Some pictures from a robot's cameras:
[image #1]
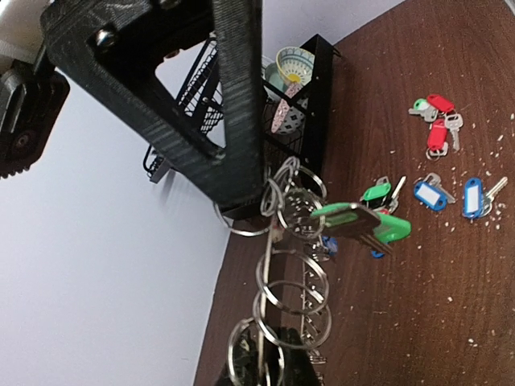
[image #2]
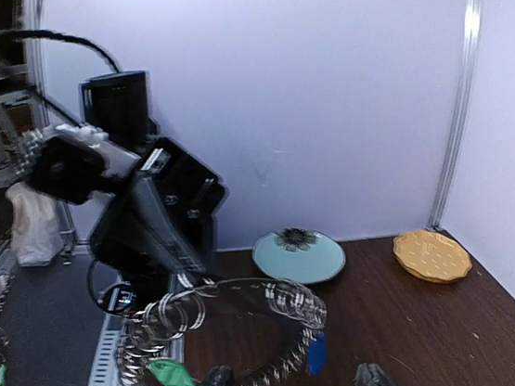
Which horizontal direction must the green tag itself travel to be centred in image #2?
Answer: right
